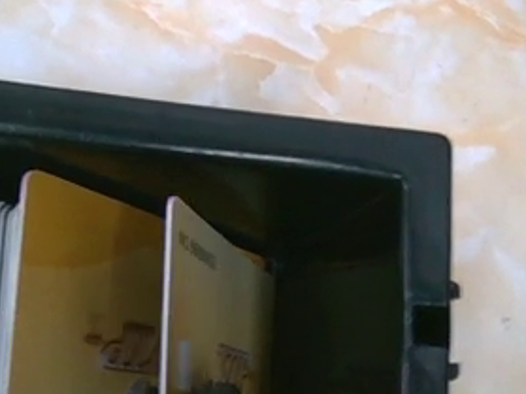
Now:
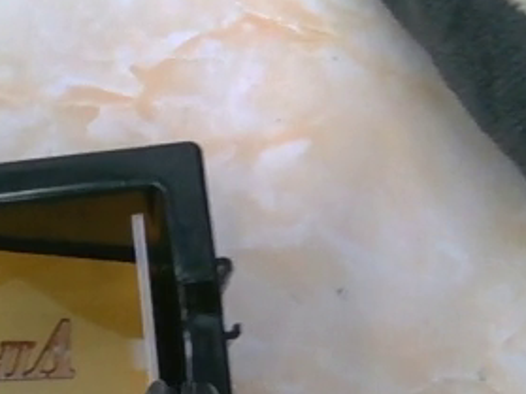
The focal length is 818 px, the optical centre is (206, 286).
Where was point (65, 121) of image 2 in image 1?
[235, 71]
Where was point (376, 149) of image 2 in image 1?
out of view
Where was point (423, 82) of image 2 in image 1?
out of view
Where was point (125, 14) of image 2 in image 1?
out of view
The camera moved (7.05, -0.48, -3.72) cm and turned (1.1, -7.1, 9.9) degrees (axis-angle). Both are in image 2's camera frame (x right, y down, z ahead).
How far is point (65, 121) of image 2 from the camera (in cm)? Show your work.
Same point in image 1: (235, 71)
Lens distortion: small
Without the rotation = (235, 71) rotated by (-1.1, 7.1, -9.9) degrees = (300, 75)
Shift in x = 300 - 65 = 235 px
Pixels from centre = 300 - 206 = 94 px
Depth = (focal length × move right - pixels from centre × move ahead) / shift = (818 × 7.05 - 94 × (-3.72)) / 235 = (5766.9 - (-349.68)) / 235 = 6116.58 / 235 = 26.0 cm
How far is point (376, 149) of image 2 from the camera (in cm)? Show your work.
Same point in image 1: out of view, so can't triangulate
Depth ≈ 26.2 cm
